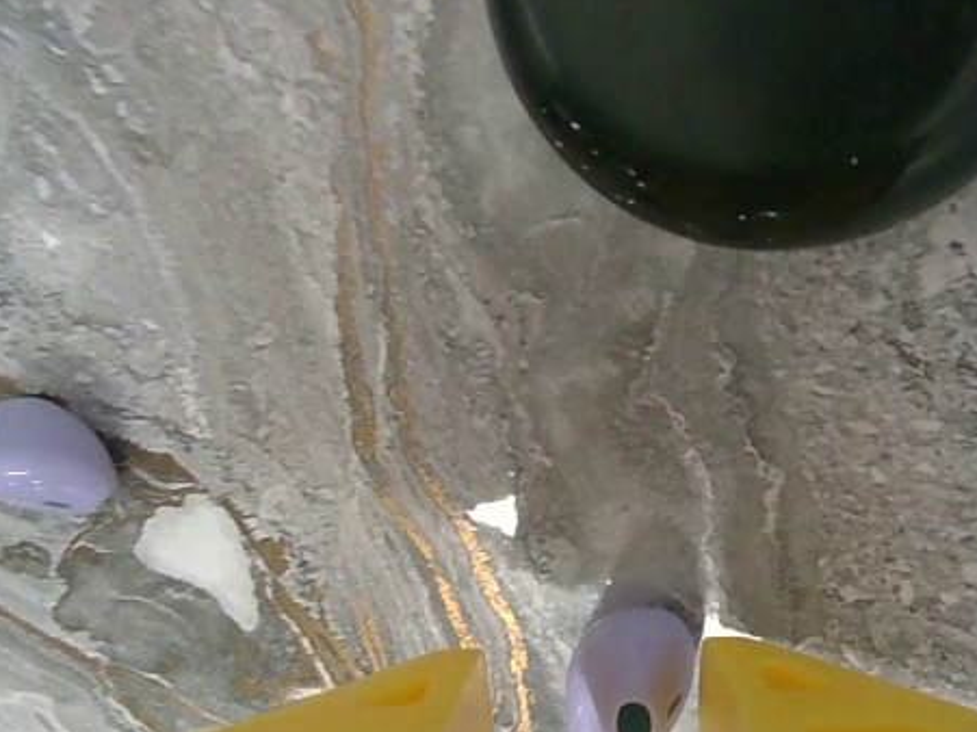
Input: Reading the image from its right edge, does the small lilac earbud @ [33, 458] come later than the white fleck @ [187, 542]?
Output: yes
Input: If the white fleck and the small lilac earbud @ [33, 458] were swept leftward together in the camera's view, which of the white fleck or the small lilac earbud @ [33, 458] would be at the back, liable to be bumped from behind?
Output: the white fleck
